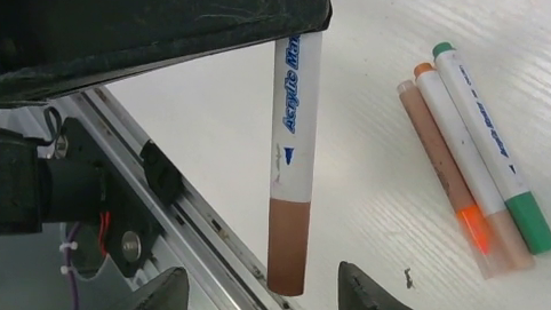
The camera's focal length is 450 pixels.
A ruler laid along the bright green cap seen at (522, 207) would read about 29 mm.
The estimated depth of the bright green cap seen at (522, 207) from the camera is 219 mm.
